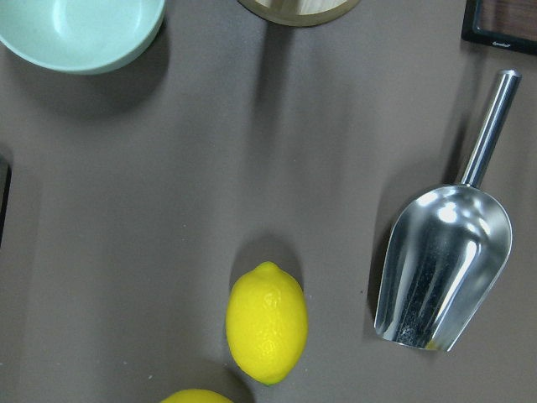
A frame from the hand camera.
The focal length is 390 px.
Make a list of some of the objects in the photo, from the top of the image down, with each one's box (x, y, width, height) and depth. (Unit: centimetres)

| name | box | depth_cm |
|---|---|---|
| mint green bowl | [0, 0, 165, 75] | 32.5 |
| black plastic object | [461, 0, 76, 55] | 34.8 |
| metal scoop | [374, 71, 147, 280] | 32.1 |
| yellow lemon | [226, 262, 82, 123] | 27.7 |

